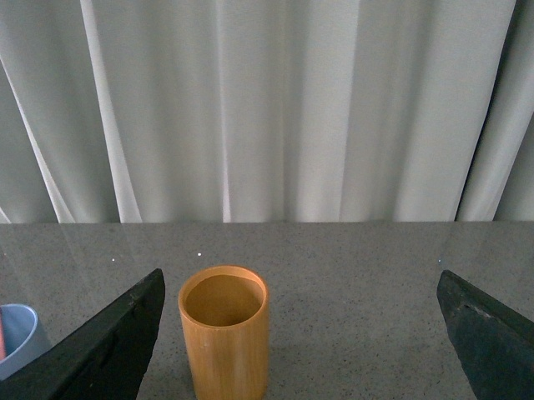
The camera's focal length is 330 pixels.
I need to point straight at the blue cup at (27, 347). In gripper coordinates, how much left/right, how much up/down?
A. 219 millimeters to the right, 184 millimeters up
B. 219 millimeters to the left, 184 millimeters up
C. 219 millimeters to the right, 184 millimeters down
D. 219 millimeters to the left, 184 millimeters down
D. 219 millimeters to the left, 184 millimeters down
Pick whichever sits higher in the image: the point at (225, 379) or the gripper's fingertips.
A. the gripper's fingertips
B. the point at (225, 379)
A. the gripper's fingertips
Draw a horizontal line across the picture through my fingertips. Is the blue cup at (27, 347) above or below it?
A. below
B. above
A. below
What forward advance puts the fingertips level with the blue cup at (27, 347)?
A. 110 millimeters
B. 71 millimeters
A. 110 millimeters
